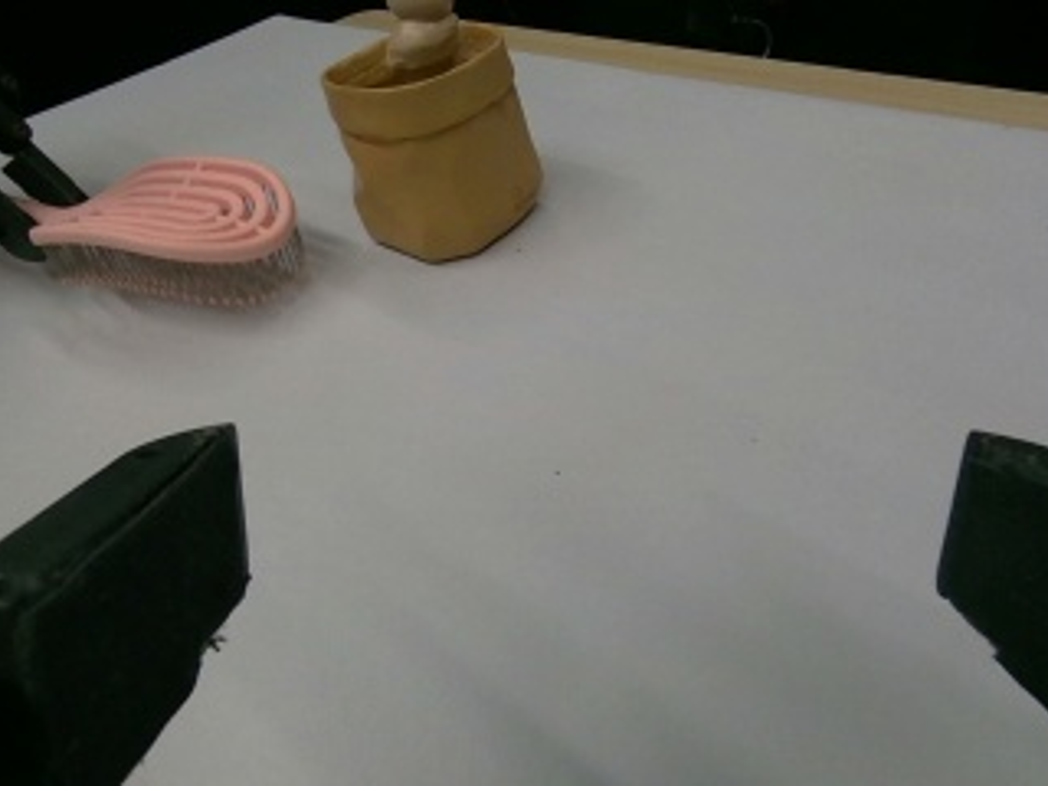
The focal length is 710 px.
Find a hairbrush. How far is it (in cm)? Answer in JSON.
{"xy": [178, 221], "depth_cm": 29.8}
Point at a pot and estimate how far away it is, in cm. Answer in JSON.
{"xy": [440, 149], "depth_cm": 27.6}
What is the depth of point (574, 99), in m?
0.423
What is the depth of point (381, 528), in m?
0.212
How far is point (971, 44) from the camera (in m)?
1.247
